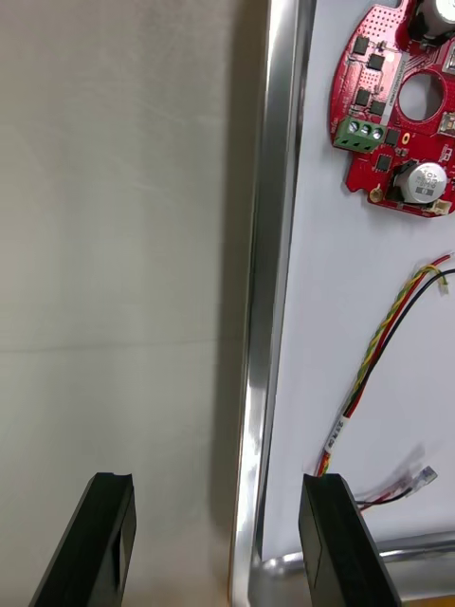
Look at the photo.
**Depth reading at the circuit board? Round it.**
approximately 16 centimeters

